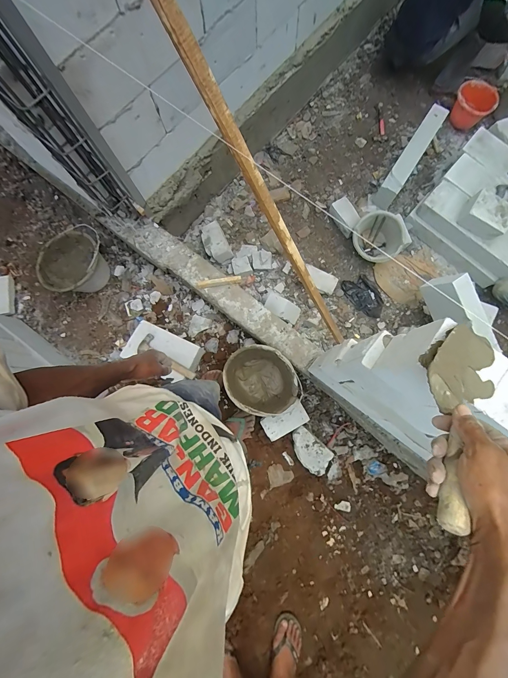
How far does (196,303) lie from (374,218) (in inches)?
41.49

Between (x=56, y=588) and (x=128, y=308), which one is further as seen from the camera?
(x=128, y=308)

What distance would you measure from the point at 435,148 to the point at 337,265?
1033 millimetres

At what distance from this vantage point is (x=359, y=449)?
4.595ft

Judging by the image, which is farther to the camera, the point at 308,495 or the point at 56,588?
the point at 308,495

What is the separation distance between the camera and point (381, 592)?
1.326 meters

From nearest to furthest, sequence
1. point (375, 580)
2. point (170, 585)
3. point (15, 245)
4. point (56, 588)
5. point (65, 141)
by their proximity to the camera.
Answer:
point (56, 588) → point (170, 585) → point (65, 141) → point (375, 580) → point (15, 245)

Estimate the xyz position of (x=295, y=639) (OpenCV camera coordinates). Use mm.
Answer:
(170, 1187, 1199)

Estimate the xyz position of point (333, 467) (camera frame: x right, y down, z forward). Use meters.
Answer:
(0.387, 0.616, 1.403)

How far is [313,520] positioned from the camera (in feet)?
4.426

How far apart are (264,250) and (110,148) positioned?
0.858 m

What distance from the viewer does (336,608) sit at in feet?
4.219

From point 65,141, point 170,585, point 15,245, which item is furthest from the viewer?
point 15,245

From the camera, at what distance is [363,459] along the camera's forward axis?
4.582 ft

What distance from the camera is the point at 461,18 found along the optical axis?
1442mm

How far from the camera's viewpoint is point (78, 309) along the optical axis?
162.2 centimetres

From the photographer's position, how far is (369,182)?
169.9 centimetres

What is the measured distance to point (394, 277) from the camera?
1608 mm

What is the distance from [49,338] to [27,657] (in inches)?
67.68

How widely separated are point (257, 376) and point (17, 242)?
5.357 ft

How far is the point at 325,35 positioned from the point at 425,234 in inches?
49.49

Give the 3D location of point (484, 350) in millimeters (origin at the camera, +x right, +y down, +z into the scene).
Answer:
(368, 17, 443)

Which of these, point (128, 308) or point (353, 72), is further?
point (353, 72)
